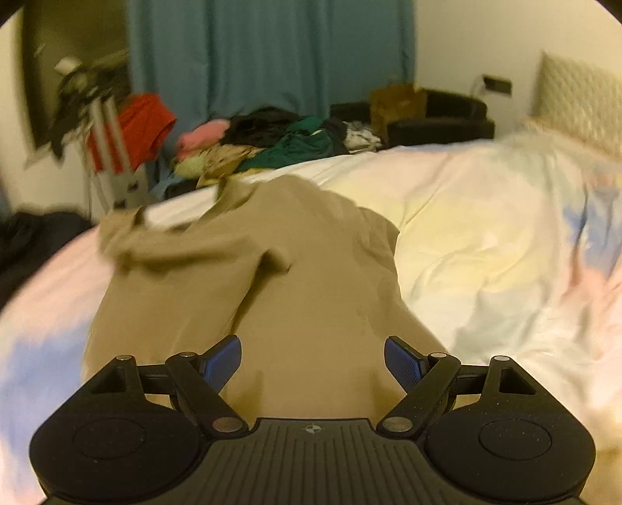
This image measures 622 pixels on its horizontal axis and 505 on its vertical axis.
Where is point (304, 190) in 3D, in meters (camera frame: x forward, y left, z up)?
(0.361, 0.011, 0.098)

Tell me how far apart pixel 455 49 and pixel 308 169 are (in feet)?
4.749

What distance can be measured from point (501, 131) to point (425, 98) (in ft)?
1.418

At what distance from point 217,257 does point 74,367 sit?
0.615 feet

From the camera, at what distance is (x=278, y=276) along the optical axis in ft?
0.917

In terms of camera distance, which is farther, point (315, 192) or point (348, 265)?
point (315, 192)

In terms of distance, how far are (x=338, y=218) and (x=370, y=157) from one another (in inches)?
11.41

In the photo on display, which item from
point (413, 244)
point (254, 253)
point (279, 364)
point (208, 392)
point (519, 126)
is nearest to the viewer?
point (208, 392)

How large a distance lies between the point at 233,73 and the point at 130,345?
137.6cm

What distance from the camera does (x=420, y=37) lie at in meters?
1.296

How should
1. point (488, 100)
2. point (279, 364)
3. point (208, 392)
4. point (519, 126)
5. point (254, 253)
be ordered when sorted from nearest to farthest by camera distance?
point (208, 392) → point (279, 364) → point (254, 253) → point (519, 126) → point (488, 100)

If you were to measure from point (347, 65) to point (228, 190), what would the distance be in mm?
1450

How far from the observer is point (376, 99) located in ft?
4.233

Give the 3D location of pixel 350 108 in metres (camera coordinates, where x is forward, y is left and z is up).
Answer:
(1.439, -0.204, 0.892)

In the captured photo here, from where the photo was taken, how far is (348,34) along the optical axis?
4.050 feet

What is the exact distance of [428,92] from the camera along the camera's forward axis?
128.2 cm

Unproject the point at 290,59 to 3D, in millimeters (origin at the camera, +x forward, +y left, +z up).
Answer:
(1210, 119, 1070)

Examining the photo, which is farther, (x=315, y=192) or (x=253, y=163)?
(x=253, y=163)

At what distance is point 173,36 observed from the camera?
89.3 cm

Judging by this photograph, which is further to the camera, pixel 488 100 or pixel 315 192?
pixel 488 100

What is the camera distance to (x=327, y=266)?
289 mm

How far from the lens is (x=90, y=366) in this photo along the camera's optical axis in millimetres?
196

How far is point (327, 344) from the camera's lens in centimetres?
22.4
